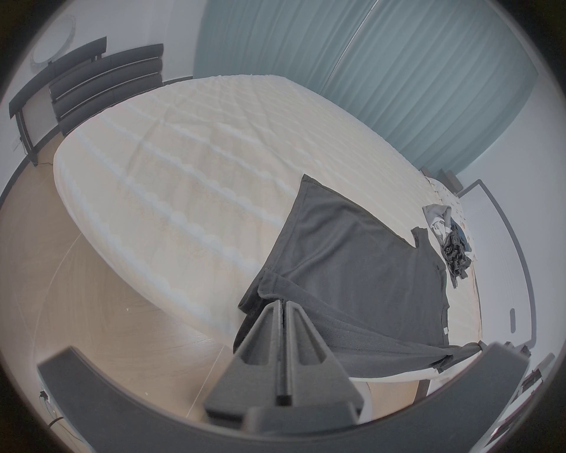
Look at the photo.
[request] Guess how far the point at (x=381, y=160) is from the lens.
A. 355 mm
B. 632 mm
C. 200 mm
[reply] B. 632 mm
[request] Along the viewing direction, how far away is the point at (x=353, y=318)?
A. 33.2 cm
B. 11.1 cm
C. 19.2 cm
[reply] C. 19.2 cm
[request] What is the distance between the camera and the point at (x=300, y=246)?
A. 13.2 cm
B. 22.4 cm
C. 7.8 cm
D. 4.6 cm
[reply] B. 22.4 cm
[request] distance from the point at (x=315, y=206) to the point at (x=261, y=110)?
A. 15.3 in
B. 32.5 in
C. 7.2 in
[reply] A. 15.3 in
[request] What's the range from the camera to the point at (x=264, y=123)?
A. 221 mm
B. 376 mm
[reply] B. 376 mm
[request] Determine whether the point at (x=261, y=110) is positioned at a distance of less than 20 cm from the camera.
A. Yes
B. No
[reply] B. No
